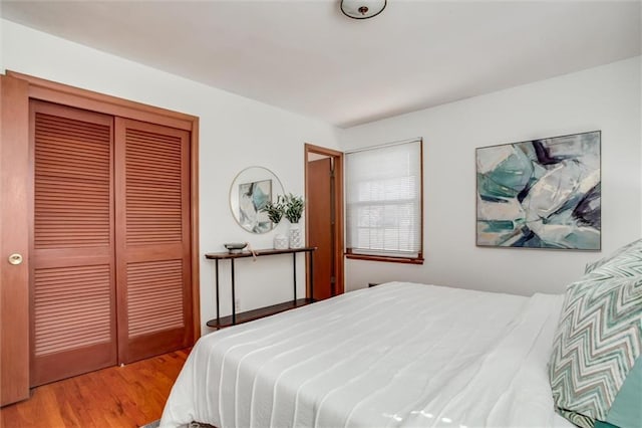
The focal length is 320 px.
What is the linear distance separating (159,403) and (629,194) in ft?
12.3

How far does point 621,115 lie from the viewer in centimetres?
258

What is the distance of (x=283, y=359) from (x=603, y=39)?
299cm

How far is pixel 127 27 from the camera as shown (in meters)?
2.12

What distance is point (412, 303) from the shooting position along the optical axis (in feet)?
6.74

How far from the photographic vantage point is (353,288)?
14.3 ft

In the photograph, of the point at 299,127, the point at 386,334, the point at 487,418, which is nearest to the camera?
the point at 487,418

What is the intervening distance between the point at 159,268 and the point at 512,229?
327 cm

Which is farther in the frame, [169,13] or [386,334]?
[169,13]

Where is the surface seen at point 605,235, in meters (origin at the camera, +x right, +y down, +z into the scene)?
(2.33, 0.18, 2.62)

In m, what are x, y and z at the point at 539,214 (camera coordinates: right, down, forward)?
(1.99, 0.00, 2.91)

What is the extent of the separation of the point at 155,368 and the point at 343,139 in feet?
11.1

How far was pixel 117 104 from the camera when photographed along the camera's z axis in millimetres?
2529

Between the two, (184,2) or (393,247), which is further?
(393,247)

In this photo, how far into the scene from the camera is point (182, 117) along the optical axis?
114 inches

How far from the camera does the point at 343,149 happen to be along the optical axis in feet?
14.6

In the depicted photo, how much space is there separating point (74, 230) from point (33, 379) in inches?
41.1

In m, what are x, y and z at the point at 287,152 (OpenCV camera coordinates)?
(-0.40, -0.73, 3.79)

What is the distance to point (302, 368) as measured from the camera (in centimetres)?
115

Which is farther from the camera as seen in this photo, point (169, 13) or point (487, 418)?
point (169, 13)

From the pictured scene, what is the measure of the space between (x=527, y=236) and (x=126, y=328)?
359 cm

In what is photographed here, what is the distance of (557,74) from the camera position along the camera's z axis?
9.25 ft

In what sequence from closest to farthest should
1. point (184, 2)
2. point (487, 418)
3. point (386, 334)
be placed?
point (487, 418) < point (386, 334) < point (184, 2)
